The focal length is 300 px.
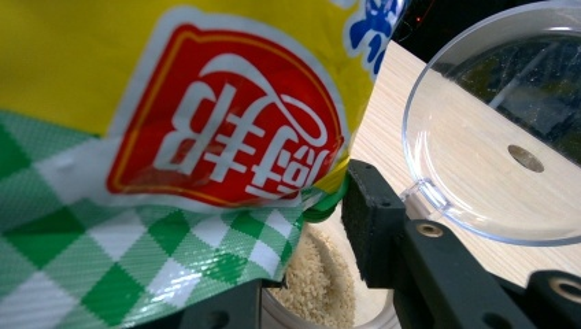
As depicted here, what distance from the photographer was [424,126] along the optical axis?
132 mm

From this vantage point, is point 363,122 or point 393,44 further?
point 393,44

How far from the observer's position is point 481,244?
27.1 centimetres

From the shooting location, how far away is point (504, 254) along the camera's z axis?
0.892ft

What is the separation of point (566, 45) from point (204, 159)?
0.405 ft

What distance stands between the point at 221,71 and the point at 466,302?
0.207 ft

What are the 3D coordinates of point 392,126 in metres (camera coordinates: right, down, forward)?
(0.125, -0.046, 0.358)

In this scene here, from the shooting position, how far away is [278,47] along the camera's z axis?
65mm

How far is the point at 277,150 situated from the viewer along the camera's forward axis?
78 mm

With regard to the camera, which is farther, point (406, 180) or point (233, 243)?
point (406, 180)

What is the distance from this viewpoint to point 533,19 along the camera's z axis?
98 mm

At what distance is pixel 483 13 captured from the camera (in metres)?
1.521

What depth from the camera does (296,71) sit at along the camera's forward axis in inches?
2.76

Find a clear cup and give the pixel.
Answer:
(322, 281)

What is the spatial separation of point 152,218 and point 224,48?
3.9cm

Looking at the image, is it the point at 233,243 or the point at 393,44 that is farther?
the point at 393,44

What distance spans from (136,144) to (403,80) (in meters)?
0.464

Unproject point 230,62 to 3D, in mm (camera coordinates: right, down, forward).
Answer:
(-12, -21, 61)
